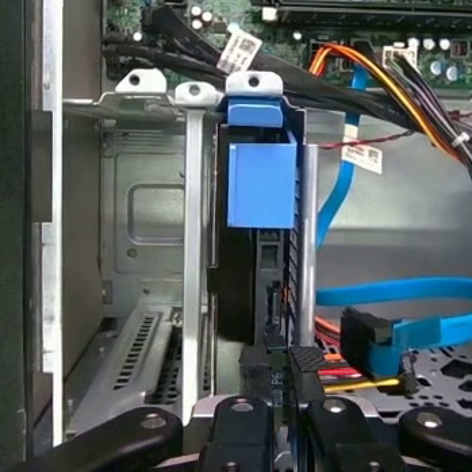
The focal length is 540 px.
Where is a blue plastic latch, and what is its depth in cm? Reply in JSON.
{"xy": [261, 165], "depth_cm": 16.6}
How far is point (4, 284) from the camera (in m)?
0.149
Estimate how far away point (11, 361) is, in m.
0.150
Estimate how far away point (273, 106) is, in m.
0.161
